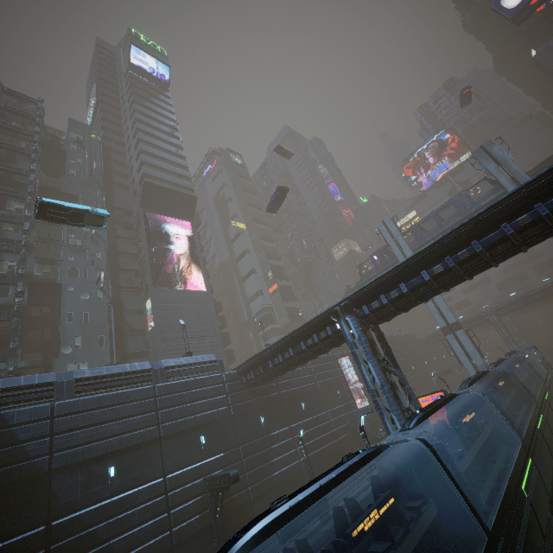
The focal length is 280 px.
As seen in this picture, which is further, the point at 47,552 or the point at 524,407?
the point at 524,407

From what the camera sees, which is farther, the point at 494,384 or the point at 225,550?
the point at 494,384

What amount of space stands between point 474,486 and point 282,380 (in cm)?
2023

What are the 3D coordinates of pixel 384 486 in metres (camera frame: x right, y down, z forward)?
(3.42, 6.63, 8.71)

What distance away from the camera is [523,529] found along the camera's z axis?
9258mm

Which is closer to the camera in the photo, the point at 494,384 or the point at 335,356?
the point at 494,384

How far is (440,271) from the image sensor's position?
1455cm

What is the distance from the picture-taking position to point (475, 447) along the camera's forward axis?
1075cm

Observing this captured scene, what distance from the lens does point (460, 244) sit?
13906 millimetres

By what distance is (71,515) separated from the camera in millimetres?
14883

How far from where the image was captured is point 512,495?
10078 millimetres

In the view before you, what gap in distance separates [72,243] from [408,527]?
139 feet

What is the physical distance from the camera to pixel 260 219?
77250 millimetres

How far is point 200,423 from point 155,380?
4.85 meters

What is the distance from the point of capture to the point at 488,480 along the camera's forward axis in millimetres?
9930

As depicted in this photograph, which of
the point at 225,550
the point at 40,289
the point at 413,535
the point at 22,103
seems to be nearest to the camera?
the point at 225,550

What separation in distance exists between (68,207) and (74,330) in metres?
17.1

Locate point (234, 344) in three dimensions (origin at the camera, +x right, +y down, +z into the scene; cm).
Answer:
(-1054, 1706, 6956)

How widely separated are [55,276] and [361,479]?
128ft

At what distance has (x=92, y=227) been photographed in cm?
2159

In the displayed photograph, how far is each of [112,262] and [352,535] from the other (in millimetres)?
46265

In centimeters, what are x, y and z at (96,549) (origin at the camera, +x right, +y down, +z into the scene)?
(-961, 1458, 1474)

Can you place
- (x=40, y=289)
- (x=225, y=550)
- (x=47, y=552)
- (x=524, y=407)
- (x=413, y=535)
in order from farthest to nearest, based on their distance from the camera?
(x=40, y=289)
(x=524, y=407)
(x=47, y=552)
(x=413, y=535)
(x=225, y=550)
